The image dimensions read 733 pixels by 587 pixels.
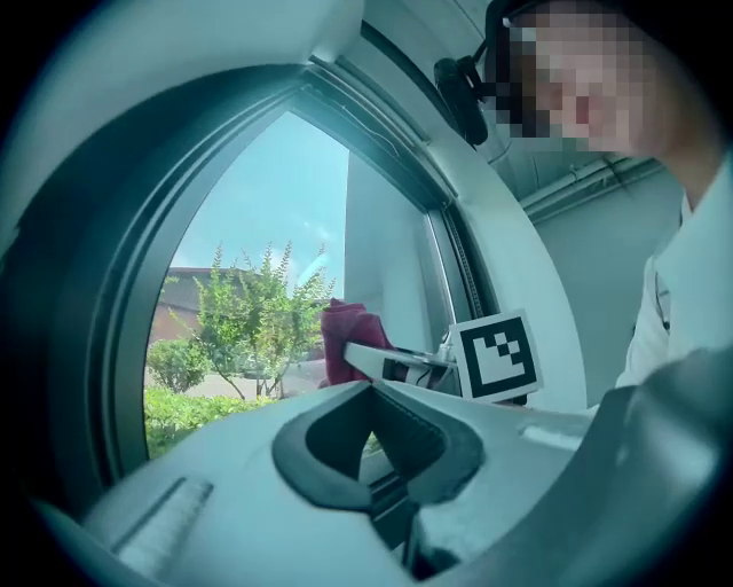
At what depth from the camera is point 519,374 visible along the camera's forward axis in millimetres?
95

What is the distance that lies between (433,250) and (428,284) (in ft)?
0.47

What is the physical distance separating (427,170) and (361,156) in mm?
248

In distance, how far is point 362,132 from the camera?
39.5cm

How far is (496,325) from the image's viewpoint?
113 mm

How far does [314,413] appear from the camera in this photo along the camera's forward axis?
6.6cm

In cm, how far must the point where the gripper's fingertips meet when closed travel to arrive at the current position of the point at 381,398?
2.2

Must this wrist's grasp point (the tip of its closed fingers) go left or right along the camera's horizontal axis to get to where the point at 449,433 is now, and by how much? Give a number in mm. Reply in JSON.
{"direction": "right", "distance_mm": 23}

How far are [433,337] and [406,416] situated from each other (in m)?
0.56

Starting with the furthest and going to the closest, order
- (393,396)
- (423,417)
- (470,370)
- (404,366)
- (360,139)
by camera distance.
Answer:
(360,139) → (404,366) → (470,370) → (393,396) → (423,417)

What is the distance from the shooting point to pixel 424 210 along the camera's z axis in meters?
0.72

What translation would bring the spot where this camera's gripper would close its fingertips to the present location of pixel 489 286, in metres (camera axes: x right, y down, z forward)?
(0.410, -0.080, 0.412)

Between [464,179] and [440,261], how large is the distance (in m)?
0.47

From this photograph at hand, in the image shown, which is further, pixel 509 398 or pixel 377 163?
pixel 377 163

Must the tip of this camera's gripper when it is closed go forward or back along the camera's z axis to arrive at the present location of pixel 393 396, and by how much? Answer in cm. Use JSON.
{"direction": "back", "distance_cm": 2.5}

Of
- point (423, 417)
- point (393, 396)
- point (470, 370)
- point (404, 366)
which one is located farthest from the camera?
point (404, 366)

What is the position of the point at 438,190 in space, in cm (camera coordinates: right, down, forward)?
(28.3, -41.5, 60.8)

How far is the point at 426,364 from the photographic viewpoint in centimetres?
13.5

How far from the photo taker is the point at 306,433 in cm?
5.3

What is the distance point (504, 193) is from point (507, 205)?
66 mm

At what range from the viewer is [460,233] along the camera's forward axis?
24.02 inches

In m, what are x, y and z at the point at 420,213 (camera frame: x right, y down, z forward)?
(0.236, -0.356, 0.711)

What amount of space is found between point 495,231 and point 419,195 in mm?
329

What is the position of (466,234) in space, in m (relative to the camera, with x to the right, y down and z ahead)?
(0.388, -0.233, 0.605)

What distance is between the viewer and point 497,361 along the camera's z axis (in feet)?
0.34

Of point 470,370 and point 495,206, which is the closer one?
point 470,370
